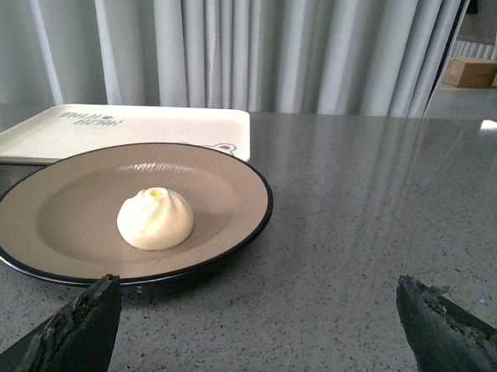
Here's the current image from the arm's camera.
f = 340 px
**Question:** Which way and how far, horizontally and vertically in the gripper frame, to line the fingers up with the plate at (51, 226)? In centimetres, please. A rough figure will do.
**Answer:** left 15 centimetres, down 8 centimetres

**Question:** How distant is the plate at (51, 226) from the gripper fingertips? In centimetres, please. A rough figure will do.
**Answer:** approx 23 centimetres

